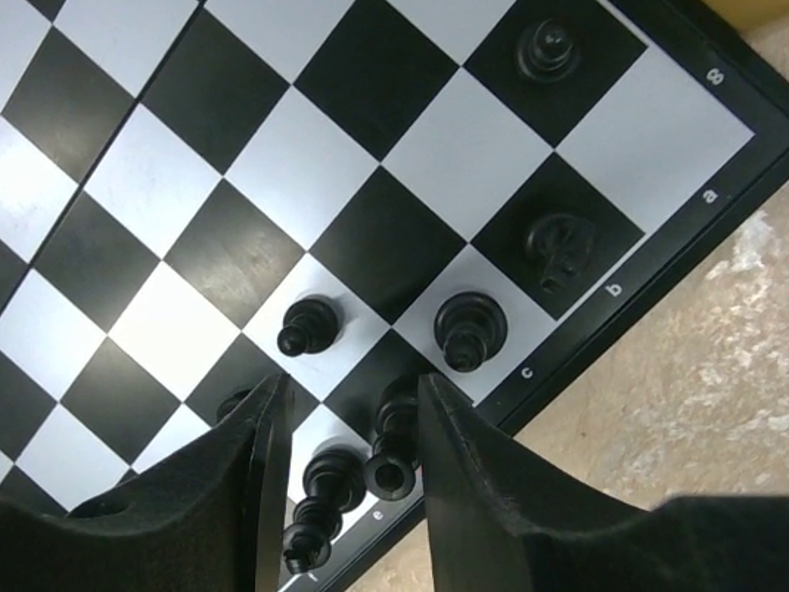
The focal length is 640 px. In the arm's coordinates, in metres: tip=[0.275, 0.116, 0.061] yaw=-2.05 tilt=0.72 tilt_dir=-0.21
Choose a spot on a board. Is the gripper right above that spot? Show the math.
Board: pixel (173, 142)
Going straight down, the gripper lands at: (383, 352)
Gap right in the picture ≈ -0.059 m
Gap up in the picture ≈ 0.058 m
Picture right, in the arm's axes = (cos(yaw), sin(yaw)) = (cos(-2.05), sin(-2.05)) = (-0.461, -0.887)
Picture up, in the arm's axes = (-sin(yaw), cos(yaw)) = (0.887, -0.461)
Move = gap right × picture right + gap up × picture up = -0.059 × (-0.461, -0.887) + 0.058 × (0.887, -0.461) = (0.079, 0.026) m
Target = tip + move = (0.275, 0.116) + (0.079, 0.026) = (0.354, 0.142) m
Distance to move = √(0.079² + 0.026²) = 0.083 m
Lined up (within 0.02 m)? 0.083 ≥ 0.02, so no
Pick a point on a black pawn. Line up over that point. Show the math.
Black pawn: pixel (311, 319)
Going straight down, the gripper lands at: (383, 352)
Gap right in the picture ≈ -0.020 m
Gap up in the picture ≈ 0.010 m
Picture right, in the arm's axes = (cos(yaw), sin(yaw)) = (cos(-2.05), sin(-2.05)) = (-0.461, -0.887)
Picture up, in the arm's axes = (-sin(yaw), cos(yaw)) = (0.887, -0.461)
Move = gap right × picture right + gap up × picture up = -0.020 × (-0.461, -0.887) + 0.010 × (0.887, -0.461) = (0.018, 0.013) m
Target = tip + move = (0.275, 0.116) + (0.018, 0.013) = (0.293, 0.129) m
Distance to move = √(0.018² + 0.013²) = 0.022 m
Lined up before the move (within 0.02 m)? 0.022 ≥ 0.02, so no
